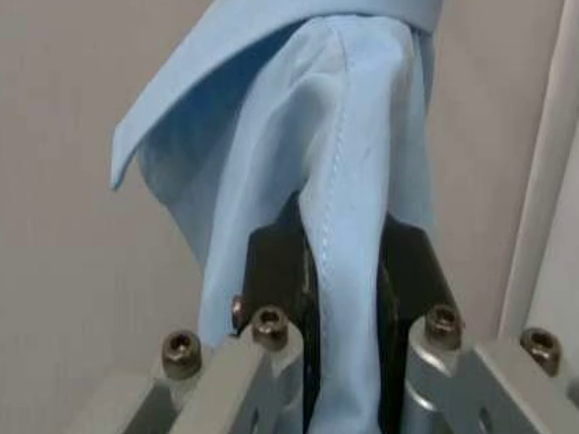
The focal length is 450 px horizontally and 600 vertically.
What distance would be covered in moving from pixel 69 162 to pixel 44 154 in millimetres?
20

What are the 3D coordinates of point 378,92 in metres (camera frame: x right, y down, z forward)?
(0.025, -0.027, 0.129)

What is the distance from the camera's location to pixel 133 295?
44.1 cm

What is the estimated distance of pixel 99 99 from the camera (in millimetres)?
402

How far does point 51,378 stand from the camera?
0.425 meters

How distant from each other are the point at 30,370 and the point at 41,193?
129 mm

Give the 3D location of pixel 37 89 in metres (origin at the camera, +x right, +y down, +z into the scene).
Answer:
(-0.218, -0.082, 0.383)

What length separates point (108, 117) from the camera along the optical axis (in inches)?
16.06

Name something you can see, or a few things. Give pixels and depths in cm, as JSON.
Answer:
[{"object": "shirt", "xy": [330, 101], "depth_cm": 13.1}]

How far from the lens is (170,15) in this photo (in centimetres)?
41.2

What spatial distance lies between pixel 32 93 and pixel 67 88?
0.094 feet

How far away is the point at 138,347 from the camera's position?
45.2 centimetres

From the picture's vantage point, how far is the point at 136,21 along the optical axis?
40.2 cm

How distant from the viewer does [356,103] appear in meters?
0.128

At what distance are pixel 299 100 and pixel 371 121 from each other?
0.075ft
